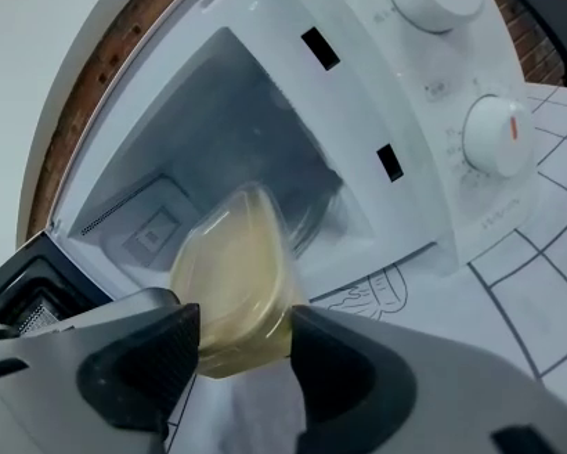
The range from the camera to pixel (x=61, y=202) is 14 cm.
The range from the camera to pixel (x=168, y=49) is 9 cm.
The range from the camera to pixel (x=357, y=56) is 9 cm.
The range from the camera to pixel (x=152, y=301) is 11 cm.
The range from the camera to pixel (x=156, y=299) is 11 cm.
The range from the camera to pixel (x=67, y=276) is 17 cm.
